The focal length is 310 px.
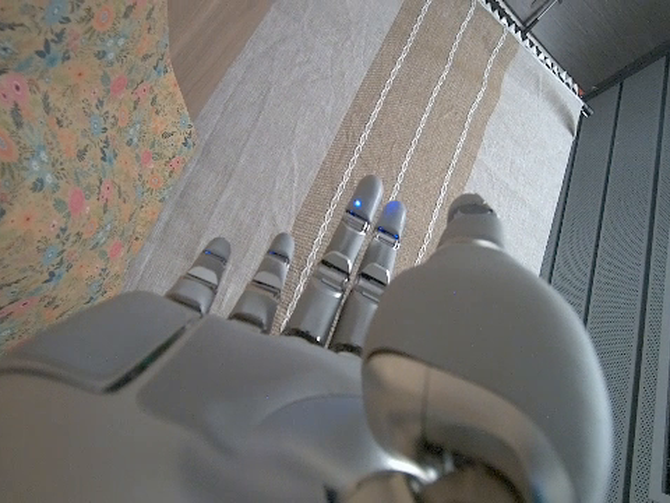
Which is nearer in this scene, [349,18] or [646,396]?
[349,18]

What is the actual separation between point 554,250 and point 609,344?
493 mm

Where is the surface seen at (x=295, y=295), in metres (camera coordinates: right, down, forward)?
(-0.070, 0.073, 0.552)

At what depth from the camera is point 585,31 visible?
5.087 feet

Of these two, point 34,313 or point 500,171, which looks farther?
point 500,171

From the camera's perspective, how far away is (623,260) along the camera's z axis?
123.8 centimetres

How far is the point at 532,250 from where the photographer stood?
766mm

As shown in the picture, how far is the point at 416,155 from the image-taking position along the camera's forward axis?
693 millimetres

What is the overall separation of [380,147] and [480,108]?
324 millimetres

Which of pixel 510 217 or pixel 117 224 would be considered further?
pixel 510 217

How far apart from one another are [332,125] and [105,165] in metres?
0.420

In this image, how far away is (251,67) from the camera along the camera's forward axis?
23.69 inches

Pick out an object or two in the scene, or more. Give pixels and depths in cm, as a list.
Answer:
- paper (2, 154): 19.4 cm

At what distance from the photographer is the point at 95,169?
0.300 meters

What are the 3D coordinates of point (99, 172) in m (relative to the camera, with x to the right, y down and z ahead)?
(-0.226, -0.070, 0.307)

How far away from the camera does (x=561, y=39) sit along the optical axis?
162.3 centimetres

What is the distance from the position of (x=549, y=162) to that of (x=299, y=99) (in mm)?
692

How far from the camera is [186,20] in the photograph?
37.7 centimetres
